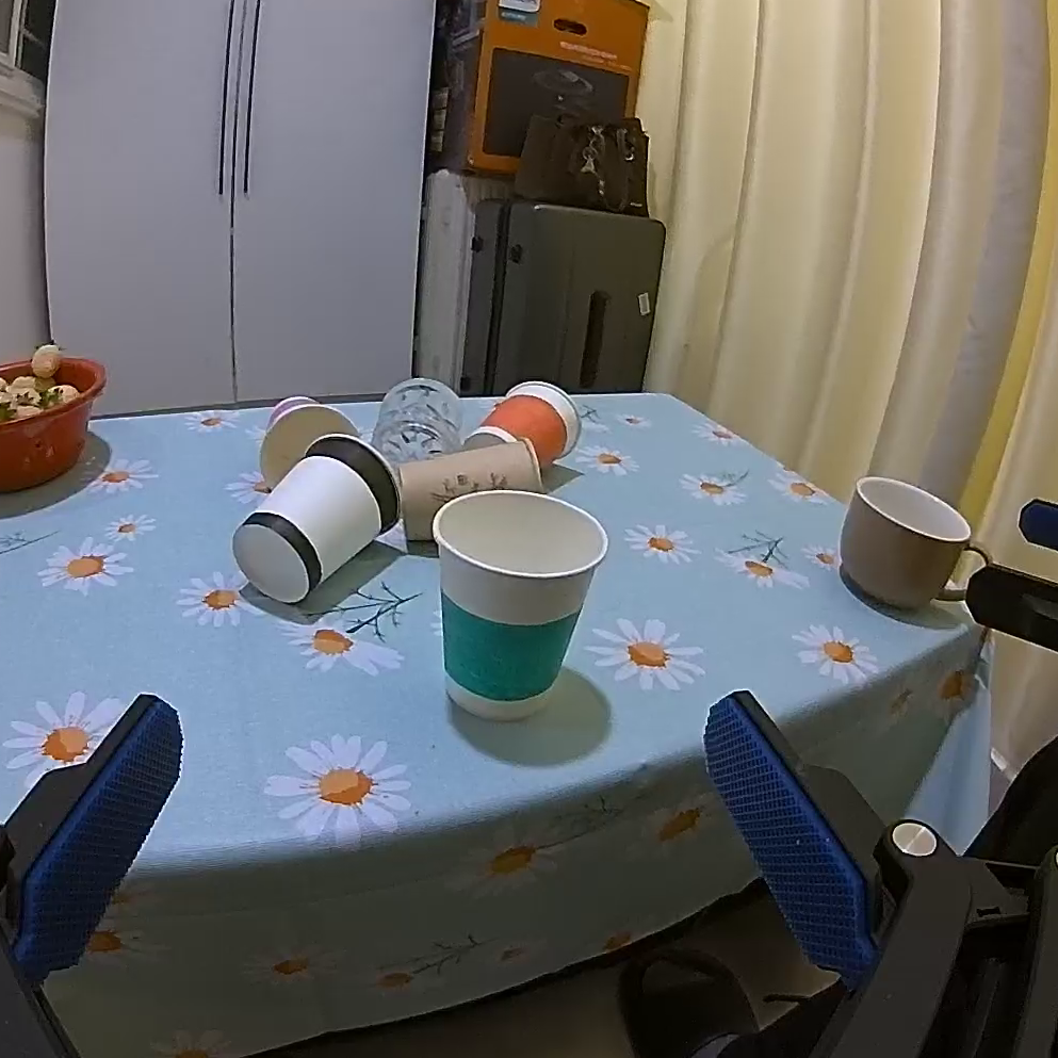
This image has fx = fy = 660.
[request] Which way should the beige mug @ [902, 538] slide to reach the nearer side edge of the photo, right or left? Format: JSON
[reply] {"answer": "right"}
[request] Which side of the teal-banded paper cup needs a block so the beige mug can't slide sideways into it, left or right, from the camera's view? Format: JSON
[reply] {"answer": "right"}
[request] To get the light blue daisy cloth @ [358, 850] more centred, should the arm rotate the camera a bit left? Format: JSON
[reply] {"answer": "yes"}
